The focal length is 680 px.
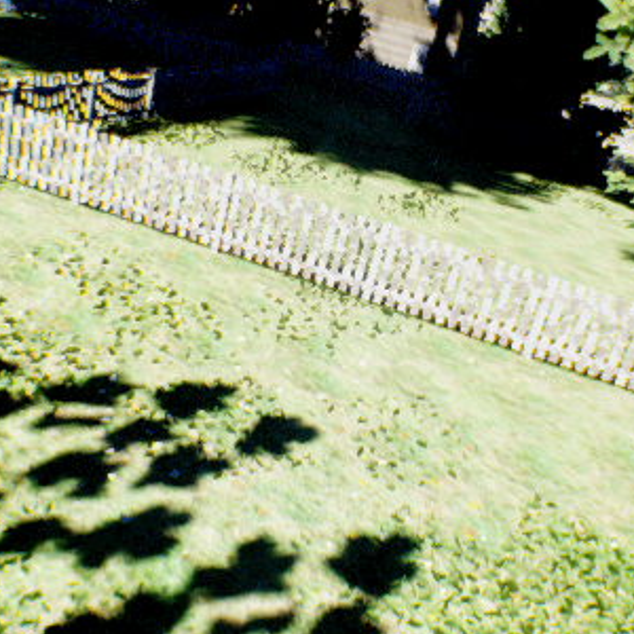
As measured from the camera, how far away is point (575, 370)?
32.7ft

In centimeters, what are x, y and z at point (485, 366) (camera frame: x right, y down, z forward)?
(234, 63, 942)

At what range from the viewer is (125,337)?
804 centimetres

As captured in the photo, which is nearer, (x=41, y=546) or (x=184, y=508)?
(x=41, y=546)

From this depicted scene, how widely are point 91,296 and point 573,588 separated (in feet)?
20.2

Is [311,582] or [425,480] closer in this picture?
[311,582]

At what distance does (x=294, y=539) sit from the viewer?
5.95m

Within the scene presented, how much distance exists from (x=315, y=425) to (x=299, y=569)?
6.18ft

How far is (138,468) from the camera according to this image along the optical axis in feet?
20.6

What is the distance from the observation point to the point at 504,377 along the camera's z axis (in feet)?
30.4

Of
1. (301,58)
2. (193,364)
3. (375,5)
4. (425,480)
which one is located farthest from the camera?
(375,5)

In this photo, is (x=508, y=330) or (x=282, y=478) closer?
(x=282, y=478)

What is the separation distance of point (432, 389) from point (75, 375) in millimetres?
4123

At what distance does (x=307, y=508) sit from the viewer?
6.29m

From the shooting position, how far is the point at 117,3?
4310 cm

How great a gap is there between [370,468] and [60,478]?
9.20 ft

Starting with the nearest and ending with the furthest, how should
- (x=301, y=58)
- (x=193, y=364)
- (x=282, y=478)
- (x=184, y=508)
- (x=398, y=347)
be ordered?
1. (x=184, y=508)
2. (x=282, y=478)
3. (x=193, y=364)
4. (x=398, y=347)
5. (x=301, y=58)

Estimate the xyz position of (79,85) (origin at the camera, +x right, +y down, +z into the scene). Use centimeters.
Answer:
(-501, -495, 1409)

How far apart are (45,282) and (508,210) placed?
12.7 meters

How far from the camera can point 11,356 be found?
7251 mm

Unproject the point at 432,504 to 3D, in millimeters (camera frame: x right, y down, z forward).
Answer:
(1118, 1720, 6709)

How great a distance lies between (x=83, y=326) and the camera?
316 inches

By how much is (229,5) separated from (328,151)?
11.8 metres
